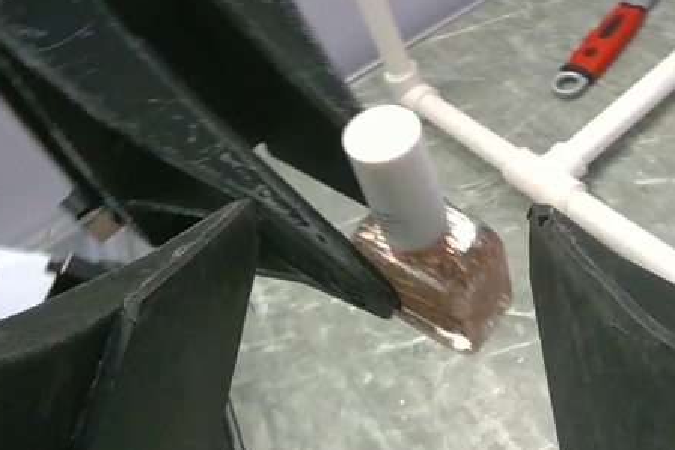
Best lateral move for the gripper to line up with the polish bottle: right.
Vertical direction in the photo, the white cap located at (x=394, y=169) to the polish bottle: down.
